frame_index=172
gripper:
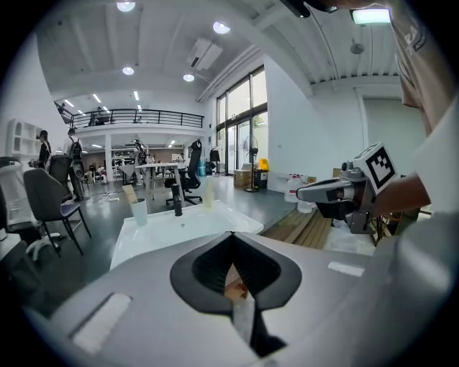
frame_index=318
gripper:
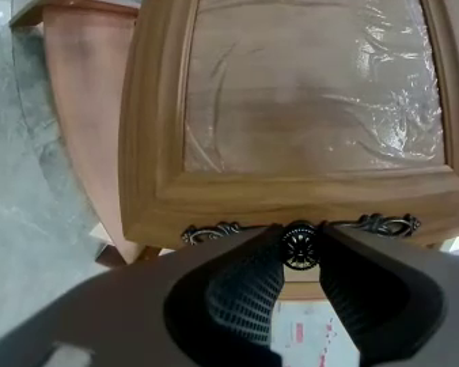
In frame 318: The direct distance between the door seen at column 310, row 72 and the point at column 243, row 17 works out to 0.07m.
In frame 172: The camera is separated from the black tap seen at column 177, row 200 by 0.52m.
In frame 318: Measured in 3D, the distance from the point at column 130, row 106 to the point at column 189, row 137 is 0.05m.
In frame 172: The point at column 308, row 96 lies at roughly 1.67m from the camera.
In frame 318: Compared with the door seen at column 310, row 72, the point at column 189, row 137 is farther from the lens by 0.04m.
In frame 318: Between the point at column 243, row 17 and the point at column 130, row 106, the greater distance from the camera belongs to the point at column 130, row 106.
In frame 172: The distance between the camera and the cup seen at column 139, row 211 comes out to 0.40m.
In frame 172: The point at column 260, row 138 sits 3.33m from the camera.
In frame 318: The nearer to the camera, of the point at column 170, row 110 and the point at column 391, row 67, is the point at column 391, row 67.
